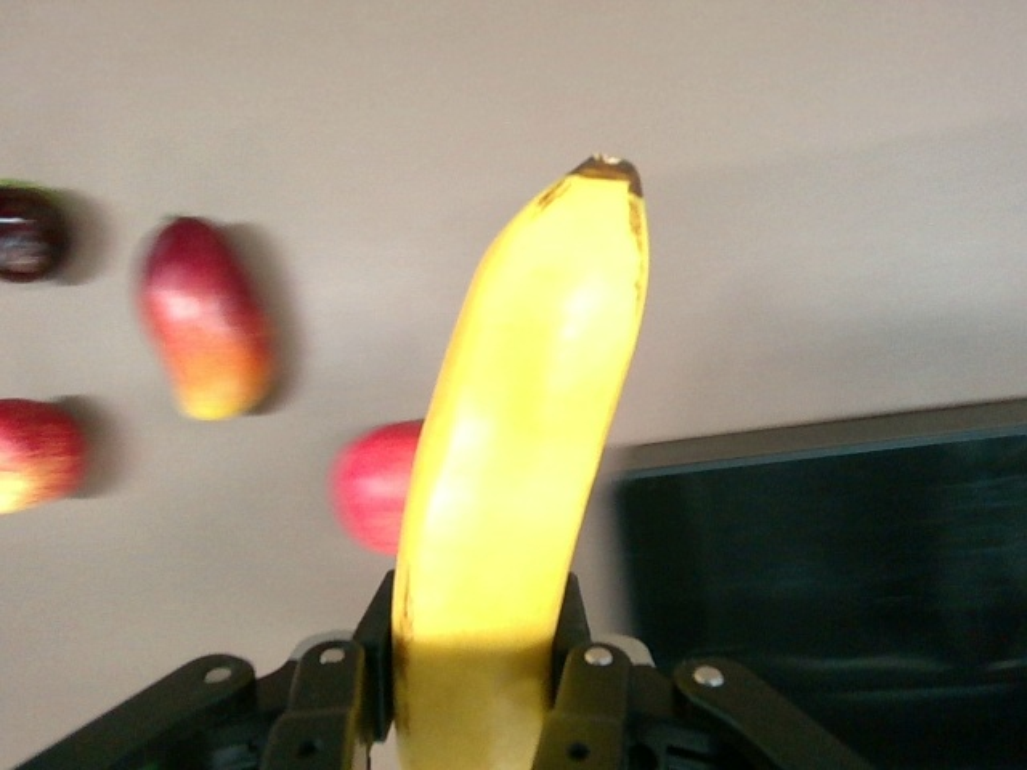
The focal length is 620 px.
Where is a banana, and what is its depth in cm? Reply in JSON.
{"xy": [522, 466], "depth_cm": 12.6}
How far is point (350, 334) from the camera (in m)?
0.395
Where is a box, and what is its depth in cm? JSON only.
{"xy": [835, 578], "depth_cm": 34.7}
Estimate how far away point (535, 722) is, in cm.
13.4
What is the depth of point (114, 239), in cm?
41.1
